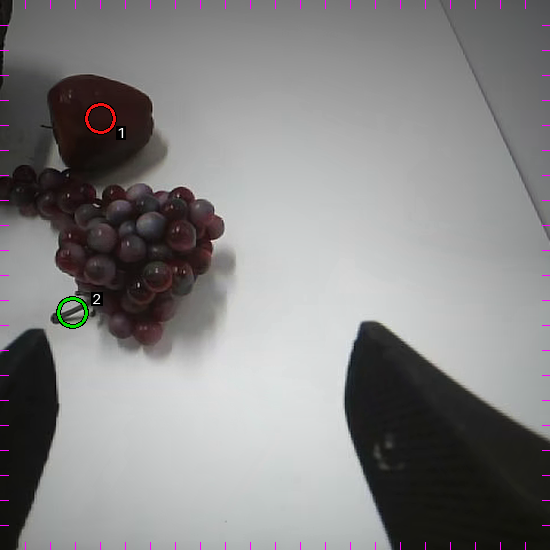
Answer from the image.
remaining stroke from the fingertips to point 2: 23.8 centimetres
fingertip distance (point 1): 34.9 centimetres
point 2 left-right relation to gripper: left
